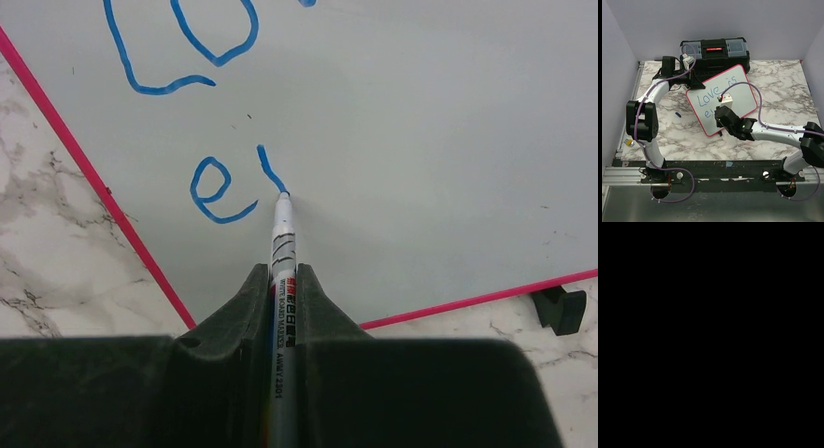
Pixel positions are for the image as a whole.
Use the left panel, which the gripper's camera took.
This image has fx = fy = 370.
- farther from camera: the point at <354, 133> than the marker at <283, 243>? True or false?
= True
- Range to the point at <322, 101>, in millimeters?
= 162
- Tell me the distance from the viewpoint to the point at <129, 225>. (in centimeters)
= 19
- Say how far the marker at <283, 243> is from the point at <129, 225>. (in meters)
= 0.09
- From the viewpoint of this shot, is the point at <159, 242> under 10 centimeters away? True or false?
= False
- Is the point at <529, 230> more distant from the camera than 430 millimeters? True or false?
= False
